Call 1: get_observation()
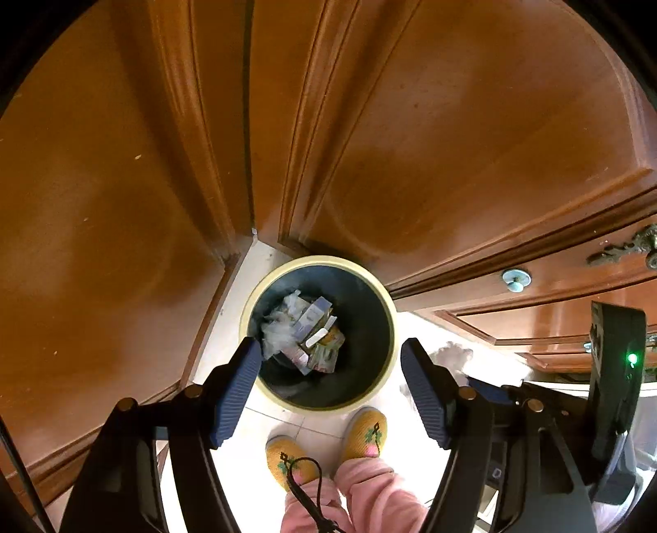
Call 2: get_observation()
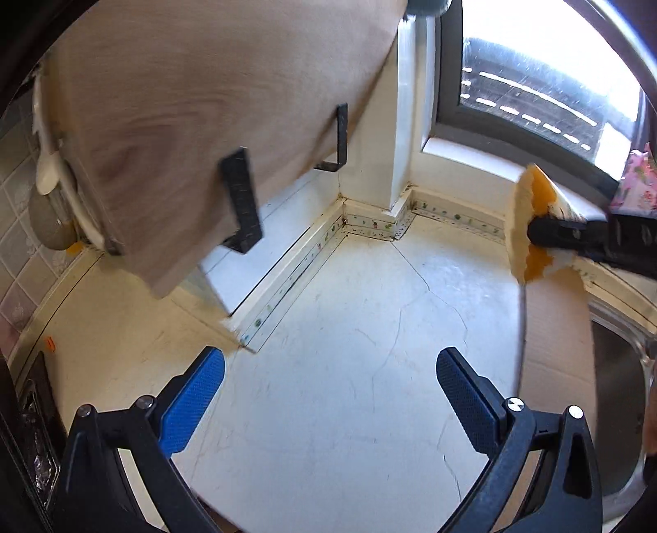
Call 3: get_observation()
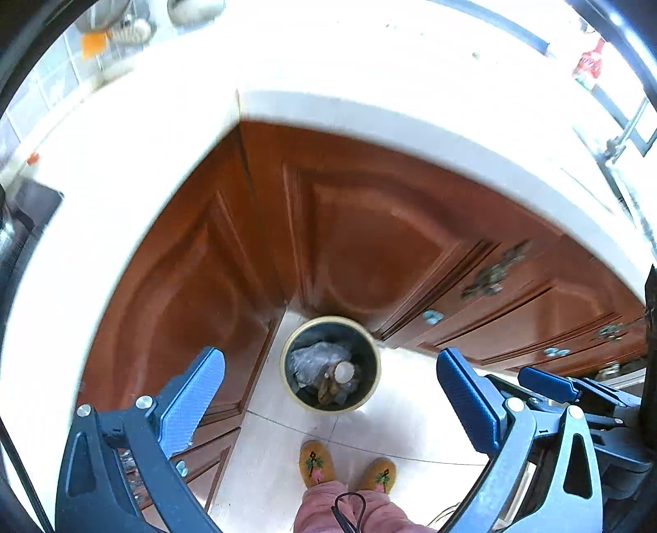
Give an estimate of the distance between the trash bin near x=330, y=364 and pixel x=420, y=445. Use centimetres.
approx 47.4 cm

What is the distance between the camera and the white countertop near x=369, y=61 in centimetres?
The depth is 20.2 cm.

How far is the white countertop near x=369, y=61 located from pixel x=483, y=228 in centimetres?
About 22.3 cm.

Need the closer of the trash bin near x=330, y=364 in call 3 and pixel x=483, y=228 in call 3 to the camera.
Pixel x=483, y=228 in call 3, it seems.

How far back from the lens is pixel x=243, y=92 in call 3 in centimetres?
Around 17.0 cm.

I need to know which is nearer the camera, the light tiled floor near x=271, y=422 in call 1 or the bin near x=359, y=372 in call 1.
The bin sits closer.

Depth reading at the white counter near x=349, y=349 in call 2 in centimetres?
Somewhere near 28.0 cm.

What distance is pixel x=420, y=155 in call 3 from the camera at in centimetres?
I'd say 18.3 cm.

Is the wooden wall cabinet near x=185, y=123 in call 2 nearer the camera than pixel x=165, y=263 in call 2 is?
Yep.

